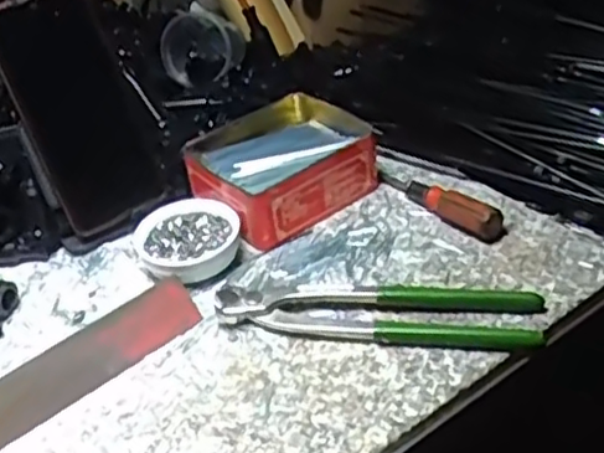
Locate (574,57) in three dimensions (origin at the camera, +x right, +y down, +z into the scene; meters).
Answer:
(0.215, -0.133, 0.634)

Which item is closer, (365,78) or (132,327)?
(132,327)

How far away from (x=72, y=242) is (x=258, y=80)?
9.86 inches

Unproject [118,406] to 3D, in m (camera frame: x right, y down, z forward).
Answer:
(-0.108, 0.106, 0.468)

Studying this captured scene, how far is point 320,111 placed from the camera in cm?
65.7

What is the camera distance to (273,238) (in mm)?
567

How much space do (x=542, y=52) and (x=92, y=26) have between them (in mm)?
352

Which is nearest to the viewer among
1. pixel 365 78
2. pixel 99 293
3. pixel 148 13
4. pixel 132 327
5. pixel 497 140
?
pixel 132 327

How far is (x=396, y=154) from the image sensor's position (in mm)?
644

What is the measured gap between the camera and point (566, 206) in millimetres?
587

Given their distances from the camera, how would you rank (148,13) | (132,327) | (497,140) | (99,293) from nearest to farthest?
1. (132,327)
2. (99,293)
3. (497,140)
4. (148,13)

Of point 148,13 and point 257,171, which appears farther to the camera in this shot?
point 148,13

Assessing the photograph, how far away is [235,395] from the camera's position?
46.3 cm

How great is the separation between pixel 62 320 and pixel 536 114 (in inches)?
15.07

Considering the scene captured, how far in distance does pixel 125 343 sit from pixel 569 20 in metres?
0.43

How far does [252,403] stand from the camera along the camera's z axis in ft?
1.50

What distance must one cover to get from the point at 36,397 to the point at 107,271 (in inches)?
4.93

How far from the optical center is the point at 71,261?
589mm

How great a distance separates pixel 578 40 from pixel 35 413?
0.48 meters

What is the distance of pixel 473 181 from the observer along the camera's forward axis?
60.8cm

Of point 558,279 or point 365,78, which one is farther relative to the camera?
point 365,78

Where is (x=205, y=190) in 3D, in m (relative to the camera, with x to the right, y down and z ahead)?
(-0.073, -0.027, 0.600)

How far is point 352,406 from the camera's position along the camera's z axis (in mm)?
448
